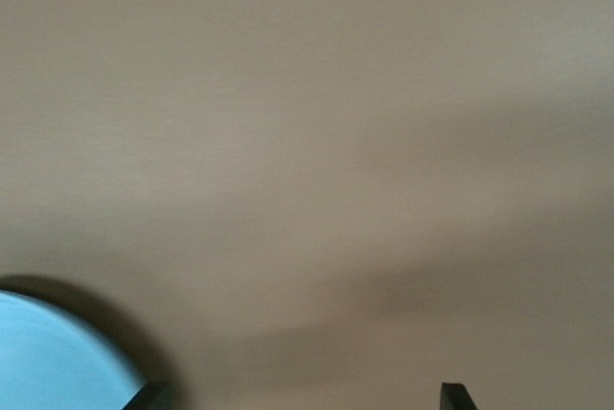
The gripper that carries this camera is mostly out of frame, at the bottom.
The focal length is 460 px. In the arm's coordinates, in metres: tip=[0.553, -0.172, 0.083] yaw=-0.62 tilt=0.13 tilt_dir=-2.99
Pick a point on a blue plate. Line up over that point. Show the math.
Blue plate: at (25, 384)
Spot straight below the gripper: (331, 319)
Offset right in the image ≈ -0.187 m
Offset up in the image ≈ -0.044 m
Image right, in the arm's axes = (cos(yaw), sin(yaw)) = (cos(-0.62), sin(-0.62)) = (0.814, -0.581)
Image up, in the arm's axes = (-sin(yaw), cos(yaw)) = (0.581, 0.814)
Move = offset right * image right + offset up * image up = -0.187 * (0.814, -0.581) + (-0.044) * (0.581, 0.814) = (-0.178, 0.073) m
New position = tip + move = (0.553, -0.172) + (-0.178, 0.073) = (0.375, -0.099) m
Length of the move = sqrt((-0.178)^2 + 0.073^2) = 0.192 m
Lined up already (within 0.02 m)? 0.192 >= 0.02, so no
